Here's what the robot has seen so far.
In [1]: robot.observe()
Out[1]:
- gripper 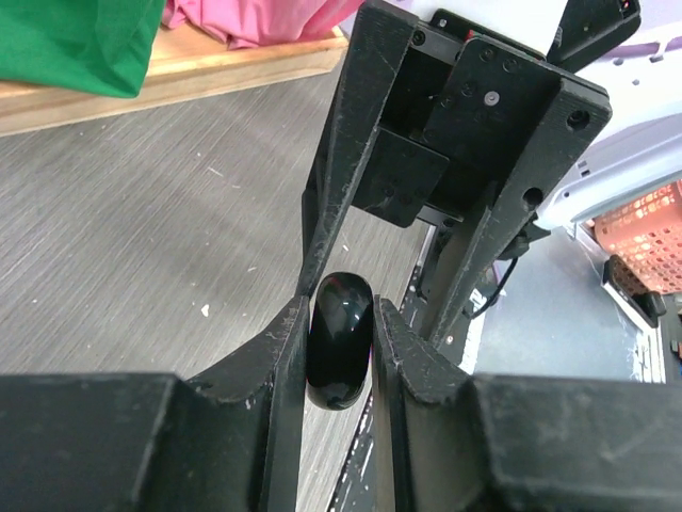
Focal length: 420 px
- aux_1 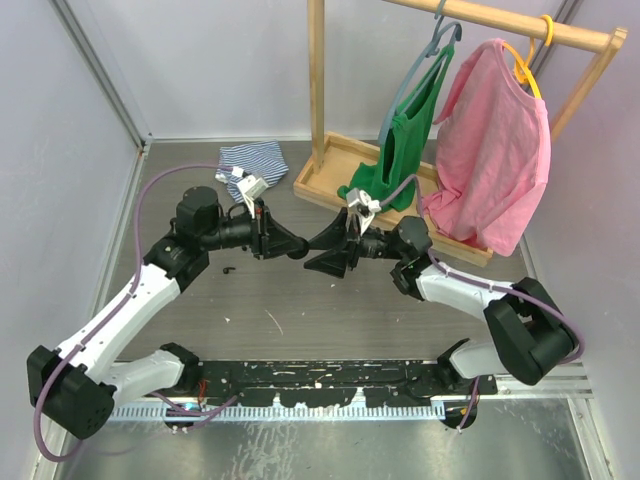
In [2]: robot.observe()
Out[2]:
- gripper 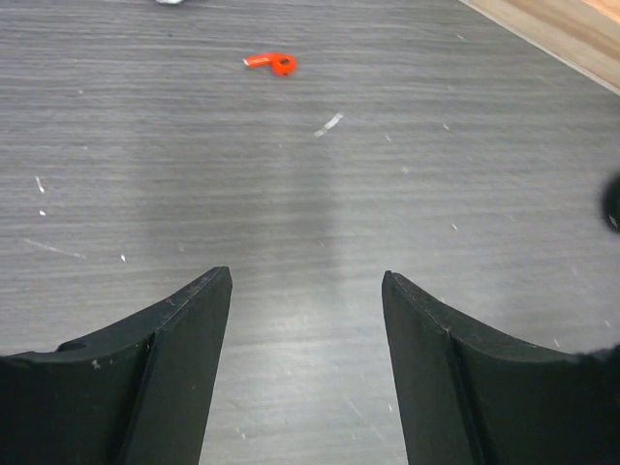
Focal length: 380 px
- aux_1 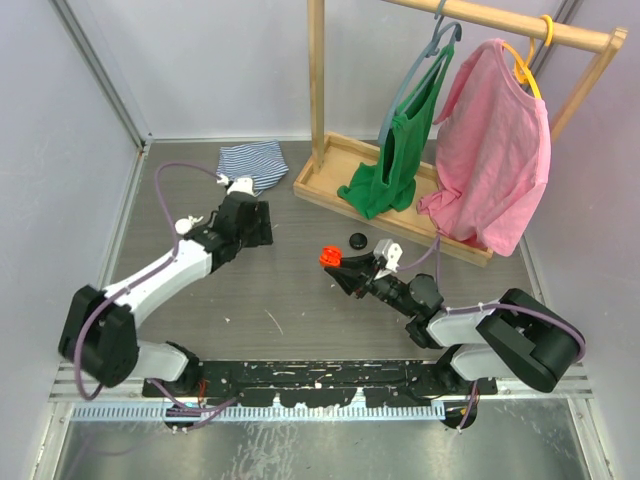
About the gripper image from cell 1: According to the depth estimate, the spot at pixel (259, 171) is 0.477 meters from the camera.
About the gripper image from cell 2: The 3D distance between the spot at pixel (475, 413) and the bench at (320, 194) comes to 0.197 meters.
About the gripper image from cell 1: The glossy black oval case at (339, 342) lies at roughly 0.128 meters from the camera.
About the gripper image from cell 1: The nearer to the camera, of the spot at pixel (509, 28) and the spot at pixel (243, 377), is the spot at pixel (243, 377).
